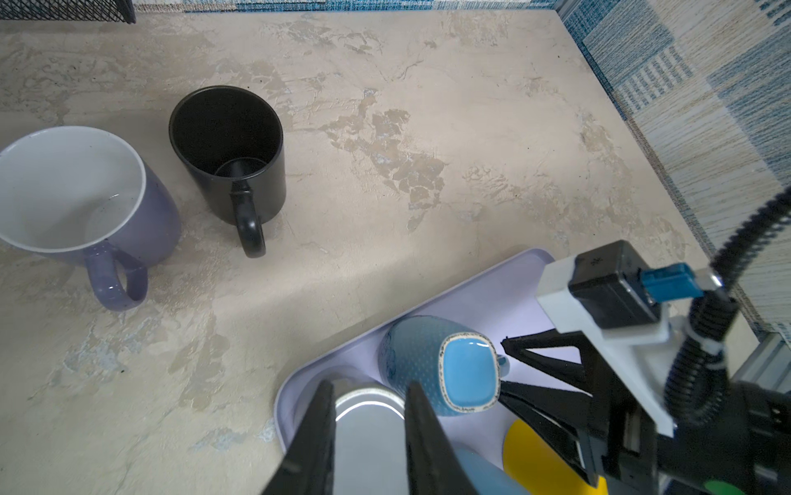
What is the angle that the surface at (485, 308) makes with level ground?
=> ~2 deg
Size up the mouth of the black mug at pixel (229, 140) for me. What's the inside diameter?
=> ~7.7 cm
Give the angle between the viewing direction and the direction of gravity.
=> ~26 deg
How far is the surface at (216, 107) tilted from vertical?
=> ~5 deg
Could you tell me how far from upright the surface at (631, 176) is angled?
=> ~90 deg
